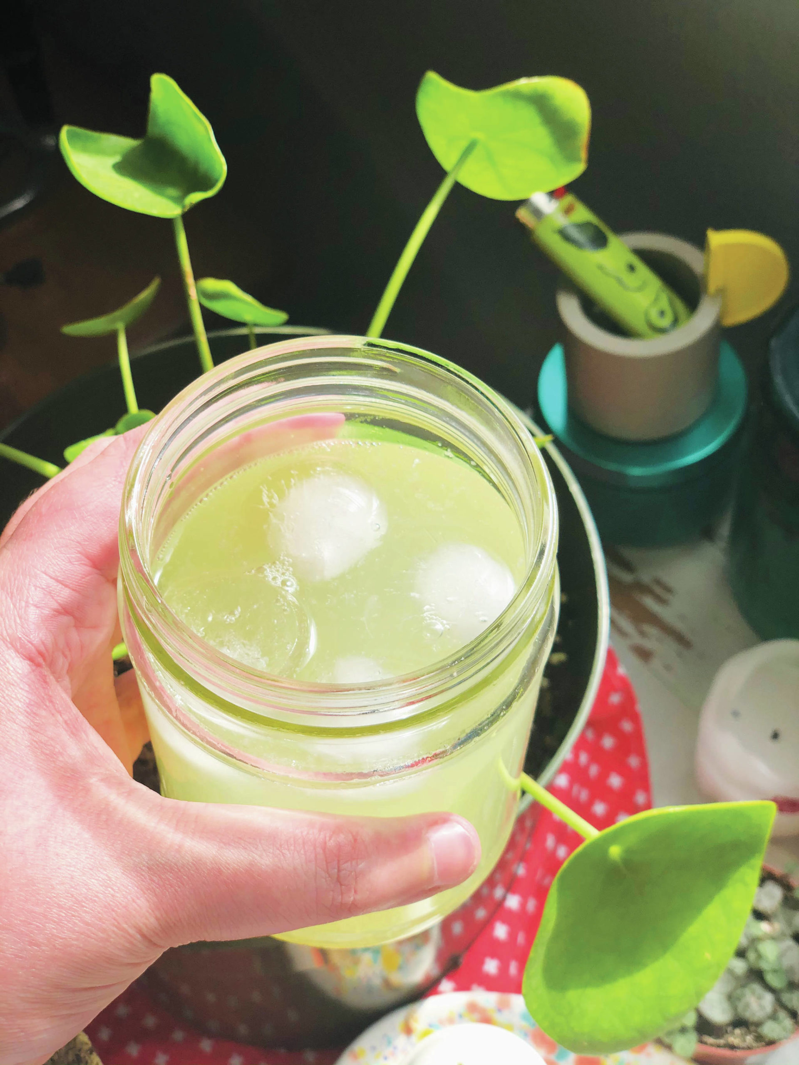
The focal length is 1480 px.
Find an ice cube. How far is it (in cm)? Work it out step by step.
Position in the image: (327, 525)
Edge pixels: (275, 551), (378, 499)
Size in the image = √((378 − 275)² + (551 − 499)²) = 115 px
Physical size ≈ 2.5 cm
Distance from the camera = focal length × physical size / size in the image = 1480 × 2.5 / 115 = 32.2 cm
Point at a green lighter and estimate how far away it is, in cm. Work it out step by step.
Position in the image: (603, 265)
Edge pixels: (529, 199), (676, 327)
Size in the image = √((676 − 529)² + (327 − 199)²) = 195 px
Physical size ≈ 5.6 cm
Distance from the camera = focal length × physical size / size in the image = 1480 × 5.6 / 195 = 42.5 cm
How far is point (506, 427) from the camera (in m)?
0.316
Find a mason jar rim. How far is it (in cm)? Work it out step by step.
Position in the image: (266, 683)
Edge pixels: (126, 488), (544, 609)
Size in the image = √((544 − 126)² + (609 − 488)²) = 435 px
Physical size ≈ 8.6 cm
Distance from the camera = focal length × physical size / size in the image = 1480 × 8.6 / 435 = 29.3 cm
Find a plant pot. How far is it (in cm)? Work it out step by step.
Position in the image: (645, 365)
Edge pixels: (613, 436), (685, 242)
Size in the image = √((685 − 613)² + (436 − 242)²) = 207 px
Physical size ≈ 6.2 cm
Distance from the camera = focal length × physical size / size in the image = 1480 × 6.2 / 207 = 44.3 cm
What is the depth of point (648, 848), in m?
0.323
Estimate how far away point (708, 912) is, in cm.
32.3
